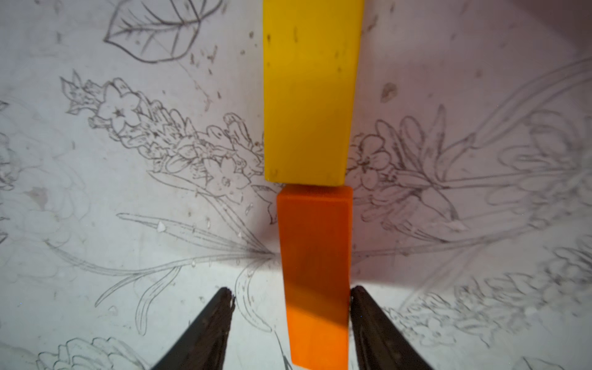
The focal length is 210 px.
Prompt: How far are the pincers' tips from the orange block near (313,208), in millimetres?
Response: 47

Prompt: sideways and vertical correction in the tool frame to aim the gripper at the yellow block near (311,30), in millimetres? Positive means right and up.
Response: 5, 98

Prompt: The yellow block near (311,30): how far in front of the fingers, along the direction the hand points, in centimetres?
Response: 1.0

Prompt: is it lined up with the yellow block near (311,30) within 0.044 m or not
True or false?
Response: false

